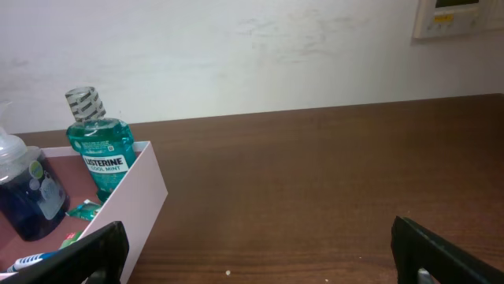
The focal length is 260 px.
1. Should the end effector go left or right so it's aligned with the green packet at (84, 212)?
left
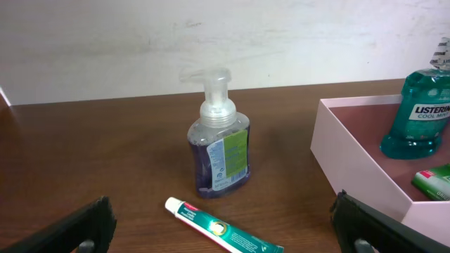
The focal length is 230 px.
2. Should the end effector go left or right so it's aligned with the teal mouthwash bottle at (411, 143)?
right
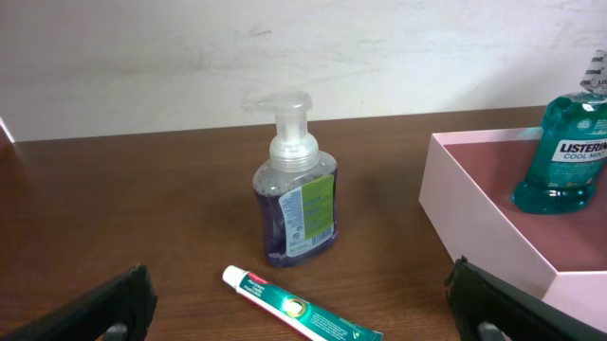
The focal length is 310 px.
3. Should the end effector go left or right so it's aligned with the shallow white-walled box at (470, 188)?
right
